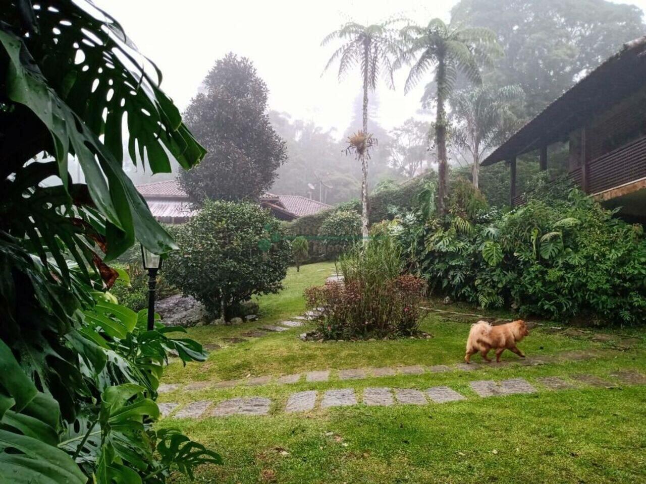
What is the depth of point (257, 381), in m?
3.722
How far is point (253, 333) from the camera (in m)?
5.828
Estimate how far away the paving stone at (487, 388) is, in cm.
313.3
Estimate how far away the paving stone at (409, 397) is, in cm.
300.2
